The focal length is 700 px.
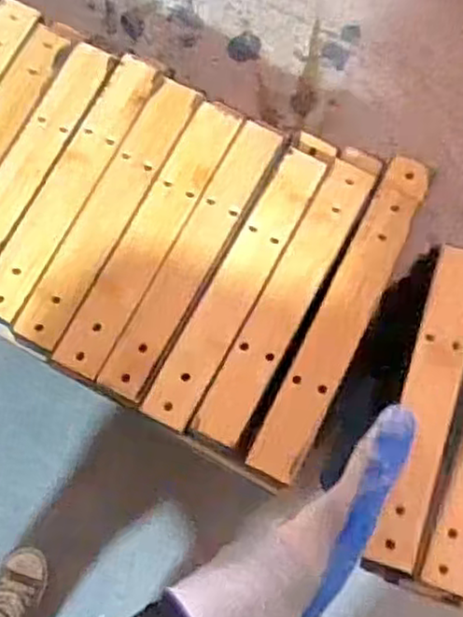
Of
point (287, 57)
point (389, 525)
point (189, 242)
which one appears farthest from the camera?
point (287, 57)

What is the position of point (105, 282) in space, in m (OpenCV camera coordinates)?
(-0.074, -0.014, 0.403)

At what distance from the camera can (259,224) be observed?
1.375 feet

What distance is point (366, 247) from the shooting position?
16.54 inches

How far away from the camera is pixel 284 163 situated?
432 millimetres

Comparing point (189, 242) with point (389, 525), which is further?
point (189, 242)

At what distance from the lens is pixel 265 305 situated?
406 mm

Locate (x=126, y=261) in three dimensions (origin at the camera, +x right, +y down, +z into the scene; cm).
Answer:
(-6.2, -2.6, 40.7)

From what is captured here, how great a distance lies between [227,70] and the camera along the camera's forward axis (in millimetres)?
621

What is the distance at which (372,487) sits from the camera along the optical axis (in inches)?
14.18

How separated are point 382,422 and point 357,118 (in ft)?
1.07

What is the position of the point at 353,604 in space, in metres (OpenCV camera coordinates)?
(0.221, 0.541, 1.260)

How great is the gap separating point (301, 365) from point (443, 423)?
0.08 m

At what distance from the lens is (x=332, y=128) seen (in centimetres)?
61.7

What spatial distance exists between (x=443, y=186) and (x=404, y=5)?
0.17m

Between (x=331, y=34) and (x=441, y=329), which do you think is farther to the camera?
(x=331, y=34)

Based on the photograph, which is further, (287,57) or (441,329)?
(287,57)

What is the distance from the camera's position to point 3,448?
1.32m

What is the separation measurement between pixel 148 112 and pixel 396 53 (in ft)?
0.96

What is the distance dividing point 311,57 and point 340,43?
0.093 feet

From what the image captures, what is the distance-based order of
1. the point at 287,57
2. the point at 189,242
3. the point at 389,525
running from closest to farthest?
1. the point at 389,525
2. the point at 189,242
3. the point at 287,57

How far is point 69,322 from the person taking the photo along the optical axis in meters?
0.40

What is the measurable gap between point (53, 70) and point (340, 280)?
8.57 inches
